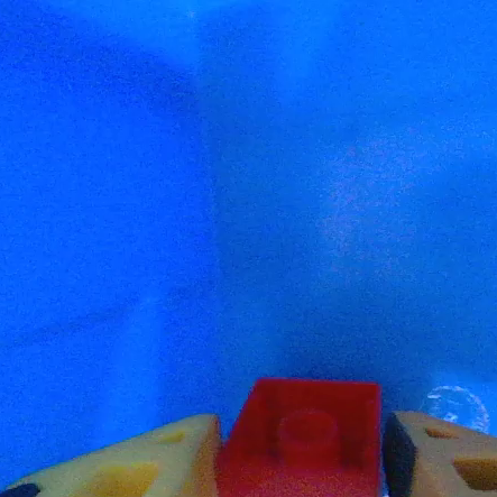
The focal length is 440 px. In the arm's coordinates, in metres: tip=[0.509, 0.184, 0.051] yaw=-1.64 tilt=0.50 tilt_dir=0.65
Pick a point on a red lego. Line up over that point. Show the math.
Red lego: at (297, 462)
Where the gripper would land: (303, 436)
Error right in the image ~ 0.002 m
Error up in the image ~ 0.000 m
Image right, in the arm's axes = (cos(yaw), sin(yaw)) = (cos(-1.64), sin(-1.64)) = (-0.069, -0.998)
Image up, in the arm's axes = (-sin(yaw), cos(yaw)) = (0.998, -0.069)
Move = error right * image right + error up * image up = 0.002 * (-0.069, -0.998) + 0.000 * (0.998, -0.069) = (0.000, -0.002) m
New position = tip + move = (0.509, 0.184) + (0.000, -0.002) = (0.509, 0.182) m
Distance to move = sqrt(0.000**2 + (-0.002)**2) = 0.002 m
Lined up before moving (within 0.02 m)? 0.002 < 0.02, so yes
